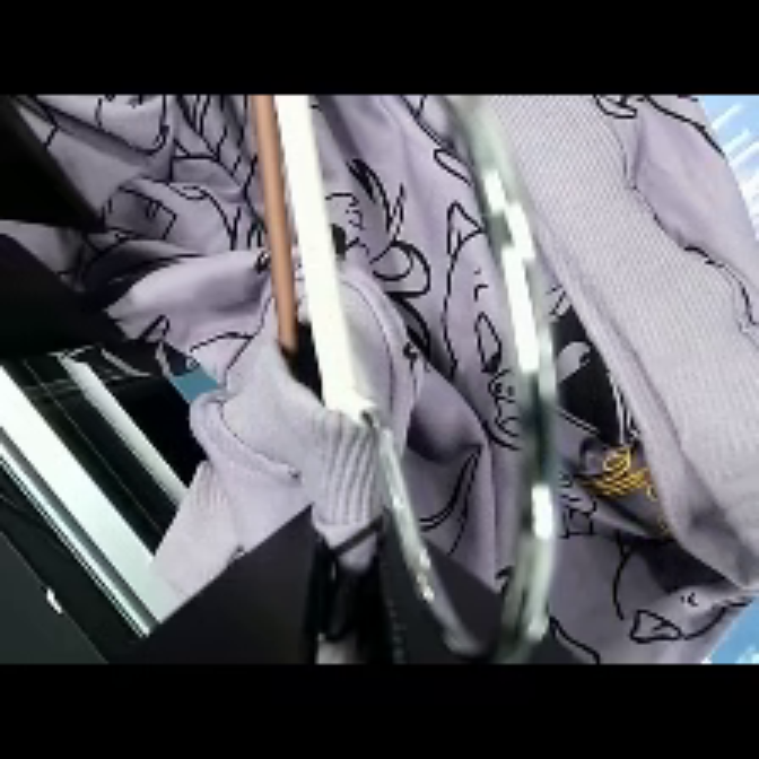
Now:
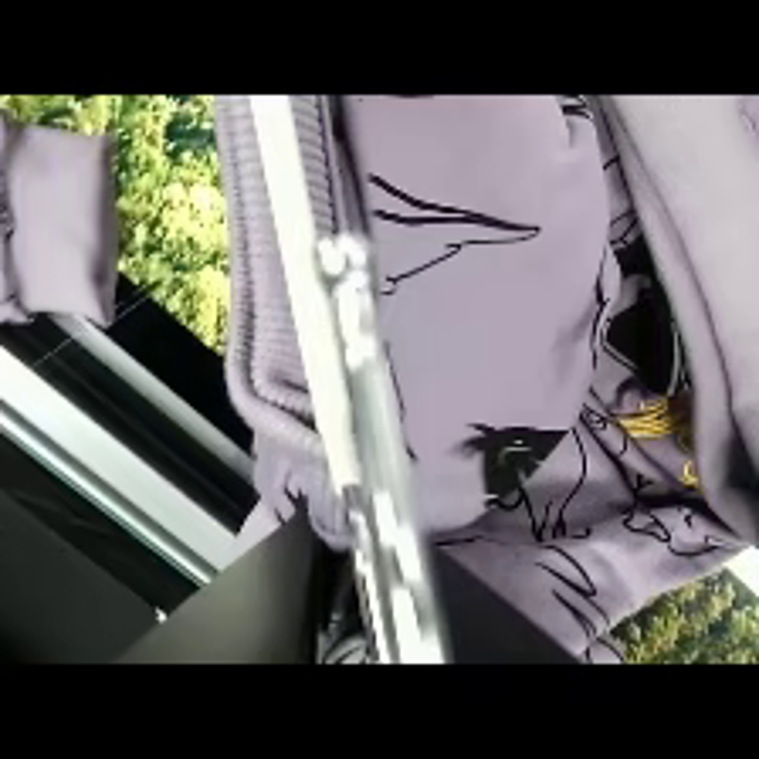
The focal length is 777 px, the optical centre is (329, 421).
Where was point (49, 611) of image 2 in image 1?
out of view
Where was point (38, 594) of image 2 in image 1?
out of view
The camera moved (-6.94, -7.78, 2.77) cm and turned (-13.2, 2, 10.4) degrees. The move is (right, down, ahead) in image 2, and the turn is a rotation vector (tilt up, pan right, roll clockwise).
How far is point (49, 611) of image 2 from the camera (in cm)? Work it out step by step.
Same point in image 1: out of view, so can't triangulate
Depth ≈ 43.4 cm
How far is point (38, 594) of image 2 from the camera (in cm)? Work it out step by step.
Same point in image 1: out of view, so can't triangulate
Depth ≈ 43.0 cm
